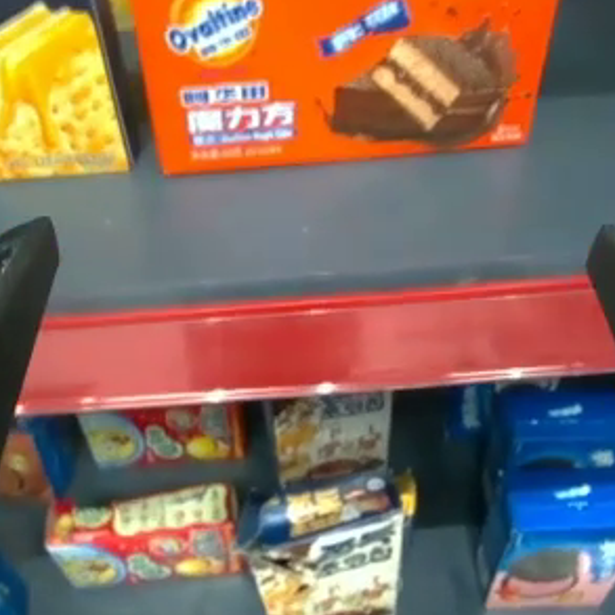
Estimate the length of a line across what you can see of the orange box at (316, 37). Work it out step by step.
True size ~ 17.4 cm
Edges: (142, 52), (554, 17)
Size in the image = sqrt((554 - 142)**2 + (52 - 17)**2) = 413 px
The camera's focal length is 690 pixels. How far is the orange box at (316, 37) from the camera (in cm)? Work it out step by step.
Distance = focal length * true size / size in the image = 690 * 17.4 / 413 = 29.1 cm
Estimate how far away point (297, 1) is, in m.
0.278
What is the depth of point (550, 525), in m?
0.505
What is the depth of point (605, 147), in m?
0.330
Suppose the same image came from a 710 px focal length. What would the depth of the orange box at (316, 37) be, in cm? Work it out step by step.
Distance = focal length * true size / size in the image = 710 * 17.4 / 413 = 29.9 cm
